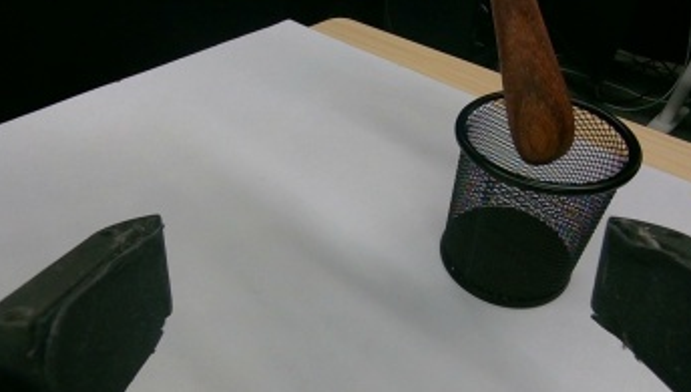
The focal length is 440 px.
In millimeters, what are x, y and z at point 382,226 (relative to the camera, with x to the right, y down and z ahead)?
(27, 22, 314)

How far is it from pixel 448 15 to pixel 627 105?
77.0cm

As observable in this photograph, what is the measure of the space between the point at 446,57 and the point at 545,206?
394 millimetres

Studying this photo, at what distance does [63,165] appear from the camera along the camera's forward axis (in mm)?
370

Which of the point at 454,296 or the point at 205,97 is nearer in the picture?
the point at 454,296

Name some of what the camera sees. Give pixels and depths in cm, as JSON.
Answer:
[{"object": "cup", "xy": [543, 204], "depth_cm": 20.5}]

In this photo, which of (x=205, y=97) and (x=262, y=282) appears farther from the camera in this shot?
(x=205, y=97)

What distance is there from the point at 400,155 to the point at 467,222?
0.139 meters

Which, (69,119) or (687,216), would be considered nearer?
(687,216)

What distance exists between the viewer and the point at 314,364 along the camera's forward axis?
0.779 ft

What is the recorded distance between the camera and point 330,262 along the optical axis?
29.0 cm

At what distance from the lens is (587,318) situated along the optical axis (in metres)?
0.255

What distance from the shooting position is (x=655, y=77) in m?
1.675

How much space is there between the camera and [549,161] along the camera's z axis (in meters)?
0.202

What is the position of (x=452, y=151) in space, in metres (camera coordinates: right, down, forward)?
(0.093, -0.038, 0.378)

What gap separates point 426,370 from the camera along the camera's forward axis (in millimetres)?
234

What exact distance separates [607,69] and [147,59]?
1398 millimetres

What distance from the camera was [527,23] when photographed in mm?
186
